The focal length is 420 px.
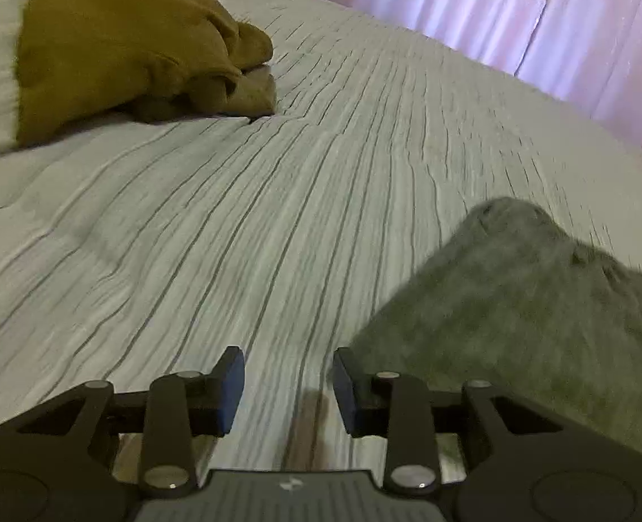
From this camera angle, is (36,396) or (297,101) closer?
(36,396)

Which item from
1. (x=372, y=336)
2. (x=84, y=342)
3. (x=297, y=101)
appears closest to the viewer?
(x=84, y=342)

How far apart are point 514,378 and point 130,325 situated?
0.622ft

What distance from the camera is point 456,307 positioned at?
0.715 feet

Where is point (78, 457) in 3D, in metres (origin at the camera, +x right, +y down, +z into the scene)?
(-0.042, 0.035, 0.059)

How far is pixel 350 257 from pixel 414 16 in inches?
69.19

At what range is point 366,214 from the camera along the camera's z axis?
0.890 feet

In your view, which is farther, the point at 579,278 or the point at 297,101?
the point at 297,101

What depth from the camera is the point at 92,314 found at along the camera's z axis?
16.6 cm

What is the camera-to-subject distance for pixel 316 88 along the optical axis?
0.50 meters

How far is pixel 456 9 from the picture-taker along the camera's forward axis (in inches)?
59.63

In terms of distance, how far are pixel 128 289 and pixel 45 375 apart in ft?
0.20

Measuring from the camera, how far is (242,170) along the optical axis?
28.0 centimetres

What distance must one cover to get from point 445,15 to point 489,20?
19.8 centimetres

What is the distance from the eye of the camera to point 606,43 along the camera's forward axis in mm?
1395

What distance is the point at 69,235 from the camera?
194mm

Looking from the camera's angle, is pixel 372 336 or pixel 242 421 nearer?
pixel 242 421

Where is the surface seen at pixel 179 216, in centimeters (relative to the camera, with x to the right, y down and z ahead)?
(-8.1, -2.5, 22.8)

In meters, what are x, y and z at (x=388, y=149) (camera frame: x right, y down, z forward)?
(0.073, -0.117, 0.430)

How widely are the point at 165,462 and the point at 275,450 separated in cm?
9.2

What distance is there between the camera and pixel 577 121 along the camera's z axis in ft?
3.39

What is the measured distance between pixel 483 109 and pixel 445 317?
0.62m

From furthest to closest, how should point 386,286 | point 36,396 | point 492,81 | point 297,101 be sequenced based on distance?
point 492,81, point 297,101, point 386,286, point 36,396
